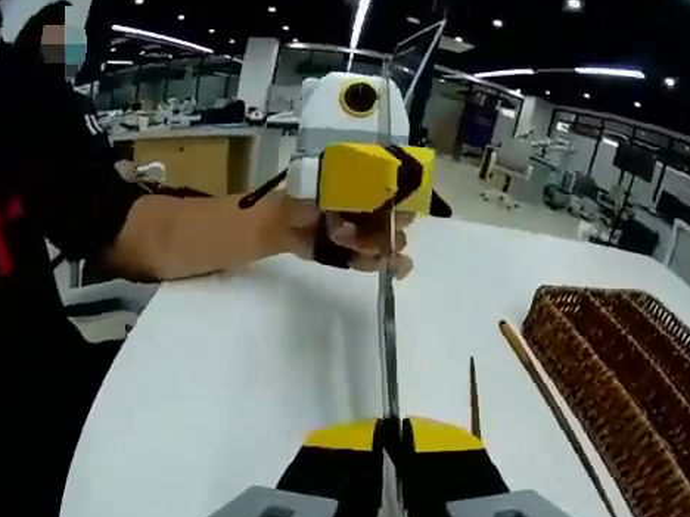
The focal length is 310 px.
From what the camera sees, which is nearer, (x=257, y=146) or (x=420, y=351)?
(x=420, y=351)

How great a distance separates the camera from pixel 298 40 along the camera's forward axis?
5.064 metres

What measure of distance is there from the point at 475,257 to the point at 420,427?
38.4 cm

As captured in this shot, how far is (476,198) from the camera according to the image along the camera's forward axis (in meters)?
3.771

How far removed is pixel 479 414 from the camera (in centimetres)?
19.1

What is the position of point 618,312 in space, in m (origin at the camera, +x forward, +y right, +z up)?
(0.281, 0.347, -0.066)

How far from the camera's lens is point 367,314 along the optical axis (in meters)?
0.292

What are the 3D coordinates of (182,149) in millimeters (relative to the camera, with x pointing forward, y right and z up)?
(1703, -1051, 694)

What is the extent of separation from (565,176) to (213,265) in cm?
571.0

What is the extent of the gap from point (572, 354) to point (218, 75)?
669.3 cm

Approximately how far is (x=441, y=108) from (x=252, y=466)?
606.5 centimetres

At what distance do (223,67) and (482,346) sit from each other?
6.643 meters

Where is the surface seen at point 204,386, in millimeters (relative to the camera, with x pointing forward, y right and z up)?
(199, -107, -91)

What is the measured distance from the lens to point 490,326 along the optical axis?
28.8cm

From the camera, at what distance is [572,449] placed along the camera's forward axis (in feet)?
0.496

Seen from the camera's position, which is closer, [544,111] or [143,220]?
[143,220]

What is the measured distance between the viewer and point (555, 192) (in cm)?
414.6

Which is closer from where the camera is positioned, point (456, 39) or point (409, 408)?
point (409, 408)

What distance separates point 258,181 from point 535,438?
2.198 meters

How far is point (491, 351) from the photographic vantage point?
10.01 inches

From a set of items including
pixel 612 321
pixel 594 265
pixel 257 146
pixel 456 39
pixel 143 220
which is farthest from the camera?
pixel 456 39

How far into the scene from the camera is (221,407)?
0.612ft

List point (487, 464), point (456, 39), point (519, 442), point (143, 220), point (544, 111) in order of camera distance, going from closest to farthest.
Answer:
point (487, 464)
point (519, 442)
point (143, 220)
point (456, 39)
point (544, 111)
